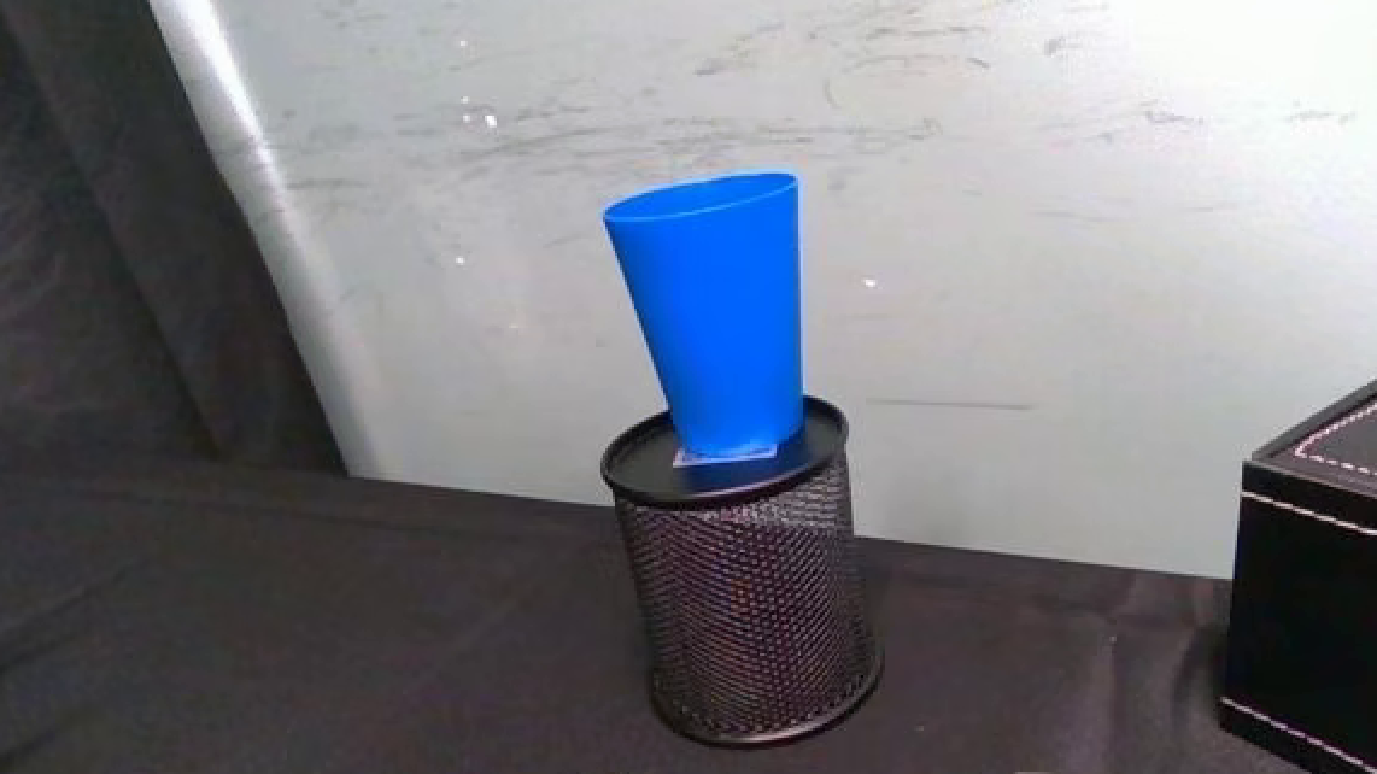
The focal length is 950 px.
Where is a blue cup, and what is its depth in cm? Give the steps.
Position in the image: (715, 309)
Edges: (639, 327), (800, 312)
Size in pixels = sqrt((800 - 639)**2 + (327 - 312)**2) = 162 px
Real size ~ 5.1 cm
Distance from the camera = focal length * real size / size in pixels = 950 * 5.1 / 162 = 29.9 cm
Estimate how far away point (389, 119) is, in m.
0.825
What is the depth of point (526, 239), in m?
0.810
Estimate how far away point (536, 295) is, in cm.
83.4
